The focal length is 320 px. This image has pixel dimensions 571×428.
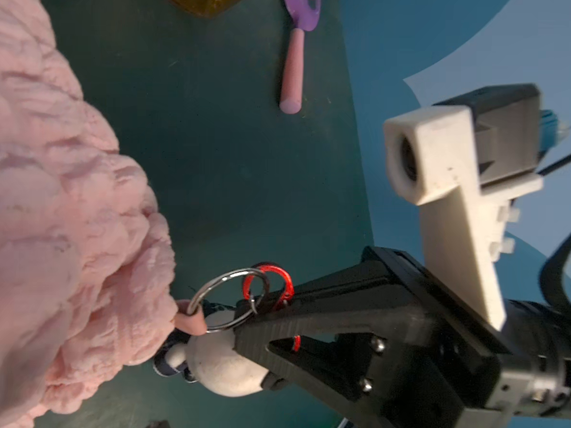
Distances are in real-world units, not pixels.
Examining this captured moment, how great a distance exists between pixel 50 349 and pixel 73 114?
0.240 ft

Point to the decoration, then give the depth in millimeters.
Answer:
(224, 367), 149 millimeters

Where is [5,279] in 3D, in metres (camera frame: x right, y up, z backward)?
(-0.070, -0.015, -0.076)

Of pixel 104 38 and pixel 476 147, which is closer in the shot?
pixel 476 147

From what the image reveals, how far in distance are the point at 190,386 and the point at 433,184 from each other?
22.6cm

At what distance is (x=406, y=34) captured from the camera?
0.549m

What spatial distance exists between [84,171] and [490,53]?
0.574 m

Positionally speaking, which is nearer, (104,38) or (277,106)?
(104,38)

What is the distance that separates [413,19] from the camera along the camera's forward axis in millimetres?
544

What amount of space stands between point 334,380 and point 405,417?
0.034 meters

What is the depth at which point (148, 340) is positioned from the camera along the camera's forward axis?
0.412 feet

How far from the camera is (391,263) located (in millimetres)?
178

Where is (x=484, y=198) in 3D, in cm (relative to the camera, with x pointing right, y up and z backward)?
(7.2, 0.5, -12.2)

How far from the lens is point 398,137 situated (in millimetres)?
137

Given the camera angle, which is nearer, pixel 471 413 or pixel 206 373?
pixel 471 413

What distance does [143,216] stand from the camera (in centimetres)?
13.3

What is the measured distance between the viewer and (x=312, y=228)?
0.422 metres

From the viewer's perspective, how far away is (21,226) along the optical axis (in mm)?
83
